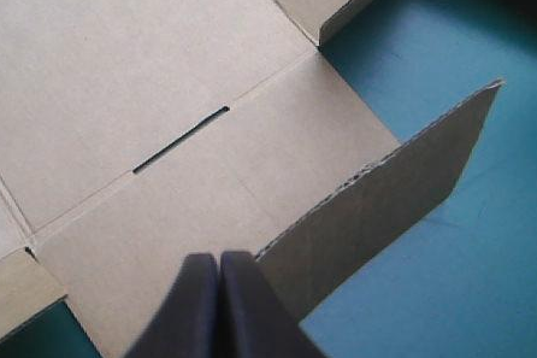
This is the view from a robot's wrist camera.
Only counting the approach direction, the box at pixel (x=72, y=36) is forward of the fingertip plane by 22.0 cm.
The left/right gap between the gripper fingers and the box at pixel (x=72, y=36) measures 7.5 cm left.
